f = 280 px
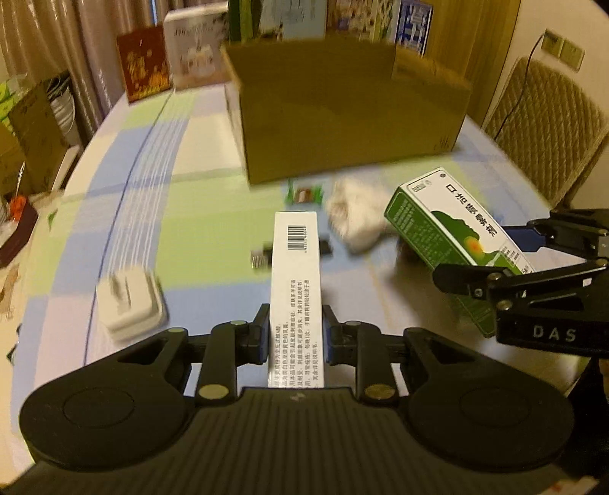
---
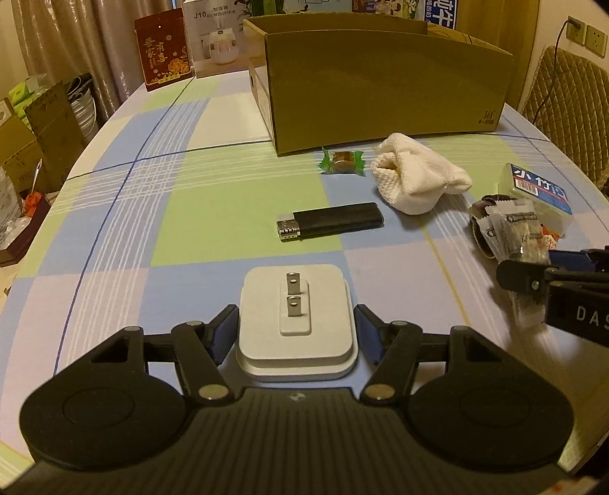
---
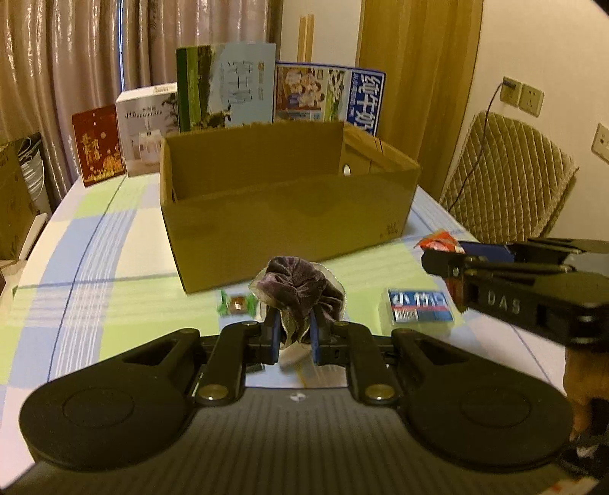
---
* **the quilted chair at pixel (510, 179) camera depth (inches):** 27
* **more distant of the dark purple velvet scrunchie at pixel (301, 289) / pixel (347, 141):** pixel (347, 141)
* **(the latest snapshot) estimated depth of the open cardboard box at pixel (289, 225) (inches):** 13
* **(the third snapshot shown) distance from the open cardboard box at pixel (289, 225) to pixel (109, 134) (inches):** 19
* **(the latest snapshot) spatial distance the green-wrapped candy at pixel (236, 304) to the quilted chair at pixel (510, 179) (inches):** 34
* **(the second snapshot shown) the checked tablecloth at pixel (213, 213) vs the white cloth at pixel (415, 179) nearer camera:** white cloth
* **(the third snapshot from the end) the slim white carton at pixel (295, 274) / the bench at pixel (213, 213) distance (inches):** 8
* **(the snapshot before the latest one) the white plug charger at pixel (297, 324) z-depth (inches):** 5
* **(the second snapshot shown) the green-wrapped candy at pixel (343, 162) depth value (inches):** 10
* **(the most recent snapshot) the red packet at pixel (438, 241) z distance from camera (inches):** 8
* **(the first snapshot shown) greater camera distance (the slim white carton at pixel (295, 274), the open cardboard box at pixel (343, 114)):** open cardboard box
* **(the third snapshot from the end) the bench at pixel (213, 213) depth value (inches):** 13
